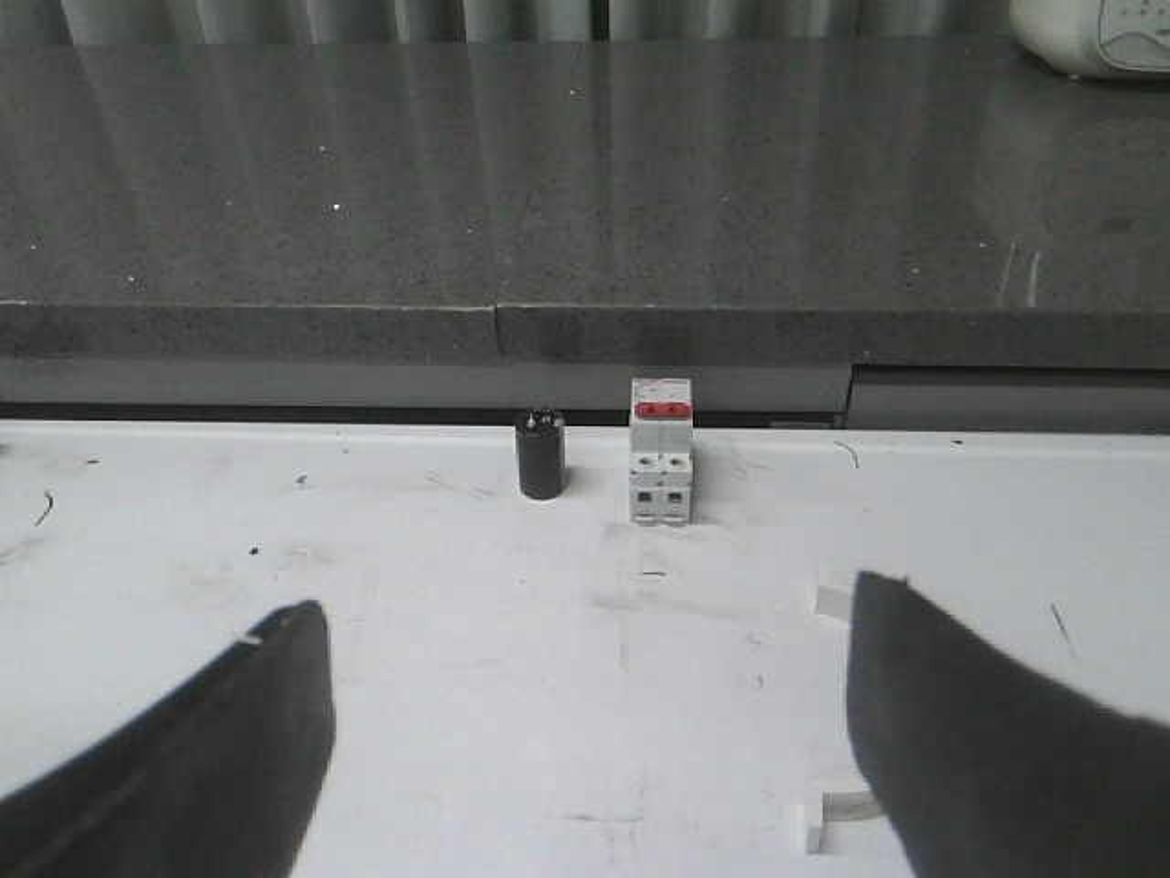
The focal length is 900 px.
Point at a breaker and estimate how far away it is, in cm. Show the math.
Location: (660, 401)
Endpoints: (660, 379), (660, 522)
Size in the image = 522 - 379 = 143 px
Real size ≈ 8.3 cm
Distance from the camera = focal length * real size / size in the image = 900 * 8.3 / 143 = 52.2 cm
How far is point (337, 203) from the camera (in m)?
0.69
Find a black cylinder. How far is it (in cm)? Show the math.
Location: (538, 425)
Endpoints: (539, 408), (539, 498)
Size in the image = 498 - 408 = 90 px
Real size ≈ 5.6 cm
Distance from the camera = focal length * real size / size in the image = 900 * 5.6 / 90 = 56.0 cm
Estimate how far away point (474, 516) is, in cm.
54.2
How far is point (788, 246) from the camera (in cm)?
60.2
